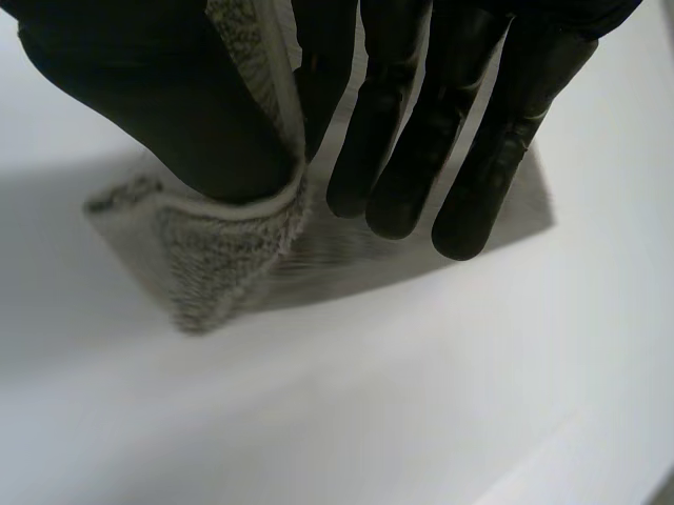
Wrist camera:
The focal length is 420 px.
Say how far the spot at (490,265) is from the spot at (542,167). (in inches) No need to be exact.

5 in

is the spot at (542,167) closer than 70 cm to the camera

yes

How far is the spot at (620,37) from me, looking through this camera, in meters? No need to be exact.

0.48 m

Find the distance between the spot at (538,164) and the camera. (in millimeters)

381 mm

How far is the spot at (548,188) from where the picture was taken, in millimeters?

387 mm

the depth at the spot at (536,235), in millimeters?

371 mm

